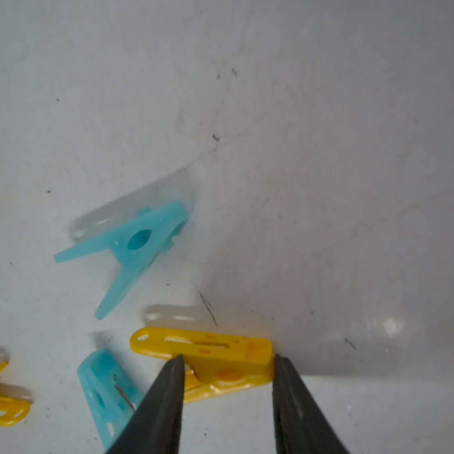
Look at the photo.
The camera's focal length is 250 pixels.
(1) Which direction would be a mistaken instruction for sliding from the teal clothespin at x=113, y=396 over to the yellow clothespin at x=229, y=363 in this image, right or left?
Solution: Left
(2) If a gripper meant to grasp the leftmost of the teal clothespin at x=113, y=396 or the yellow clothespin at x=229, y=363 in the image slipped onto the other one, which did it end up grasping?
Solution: The yellow clothespin
